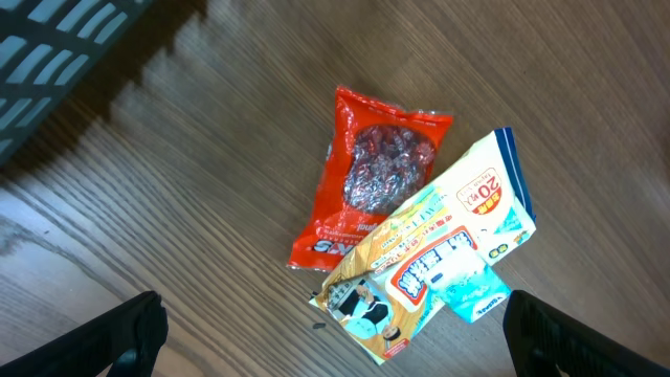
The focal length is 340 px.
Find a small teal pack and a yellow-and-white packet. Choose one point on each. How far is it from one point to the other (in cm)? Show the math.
Small teal pack: pixel (477, 293), depth ≈ 30.2 cm
Yellow-and-white packet: pixel (434, 257), depth ≈ 29.1 cm
Offset across the image ≈ 5.4 cm
Depth offset = 30.2 - 29.1 = 1.1 cm
Straight-line distance = √(offset across the image² + depth offset²) = √(5.4² + 1.1²) = 5.5 cm
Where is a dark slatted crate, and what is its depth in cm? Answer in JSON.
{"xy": [48, 52], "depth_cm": 17.4}
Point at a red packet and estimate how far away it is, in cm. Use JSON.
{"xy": [377, 173], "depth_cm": 27.6}
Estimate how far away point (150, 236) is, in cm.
28.9
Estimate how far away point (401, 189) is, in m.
0.283
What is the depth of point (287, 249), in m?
0.313
